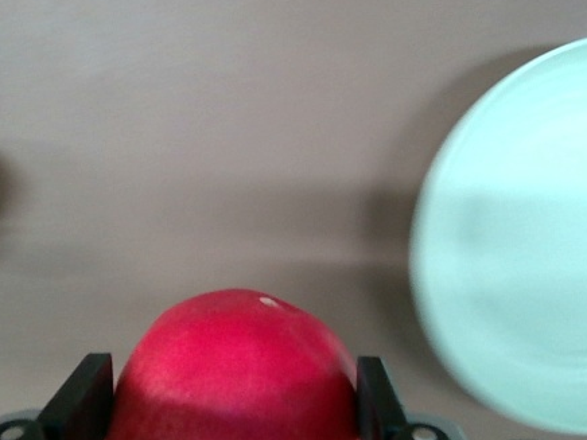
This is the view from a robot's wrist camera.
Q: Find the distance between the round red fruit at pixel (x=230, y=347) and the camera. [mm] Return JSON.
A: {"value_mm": 141}
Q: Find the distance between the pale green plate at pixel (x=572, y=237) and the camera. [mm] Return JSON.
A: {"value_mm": 317}
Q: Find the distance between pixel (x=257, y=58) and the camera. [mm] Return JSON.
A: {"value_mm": 291}
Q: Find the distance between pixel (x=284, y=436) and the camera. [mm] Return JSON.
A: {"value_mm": 133}
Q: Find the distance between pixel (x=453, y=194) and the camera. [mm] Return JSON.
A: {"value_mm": 297}
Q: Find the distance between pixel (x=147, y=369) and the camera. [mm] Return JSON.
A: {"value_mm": 143}
